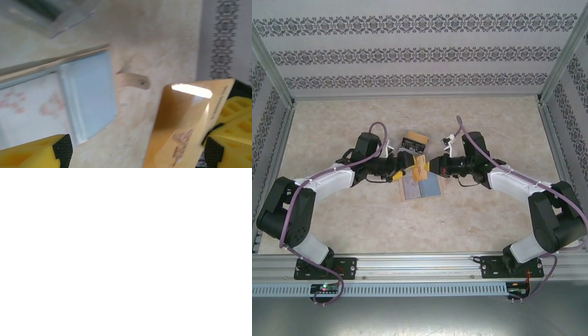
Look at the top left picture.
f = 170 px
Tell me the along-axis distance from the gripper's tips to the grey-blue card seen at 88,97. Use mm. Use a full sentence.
Looking down the gripper's axis, the fingertips are behind the grey-blue card seen at 88,97 by 98 millimetres.
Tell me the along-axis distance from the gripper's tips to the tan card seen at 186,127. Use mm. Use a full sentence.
Looking down the gripper's axis, the fingertips are behind the tan card seen at 186,127 by 12 millimetres.
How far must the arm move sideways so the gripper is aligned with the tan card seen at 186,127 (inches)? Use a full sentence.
To line the gripper up with the tan card seen at 186,127, it needs to move 1.1 inches right.
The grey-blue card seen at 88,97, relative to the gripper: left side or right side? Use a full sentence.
Aligning the TCP with the grey-blue card seen at 88,97 requires a shift to the left.
